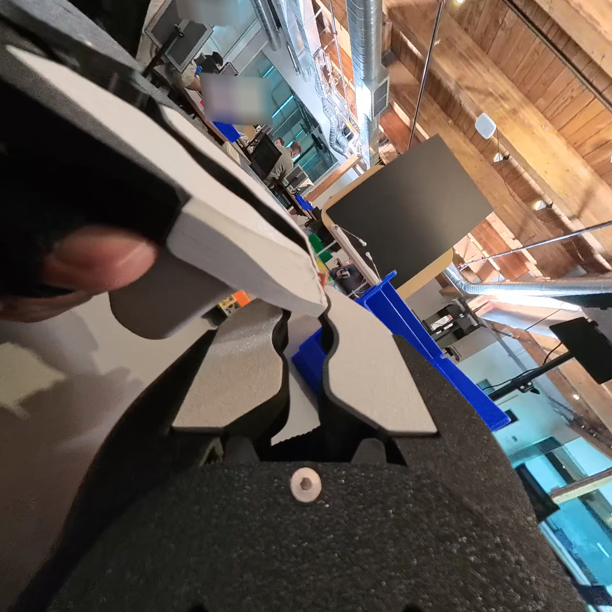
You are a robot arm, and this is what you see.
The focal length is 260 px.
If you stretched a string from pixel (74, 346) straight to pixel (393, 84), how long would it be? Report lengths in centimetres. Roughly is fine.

575 centimetres

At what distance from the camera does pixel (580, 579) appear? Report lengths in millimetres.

3584 millimetres

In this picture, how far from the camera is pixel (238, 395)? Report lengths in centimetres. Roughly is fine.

7 centimetres

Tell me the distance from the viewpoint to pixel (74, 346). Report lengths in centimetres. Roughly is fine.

15 centimetres

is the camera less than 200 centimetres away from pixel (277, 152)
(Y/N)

N

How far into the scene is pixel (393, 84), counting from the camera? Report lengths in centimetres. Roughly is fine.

426 centimetres

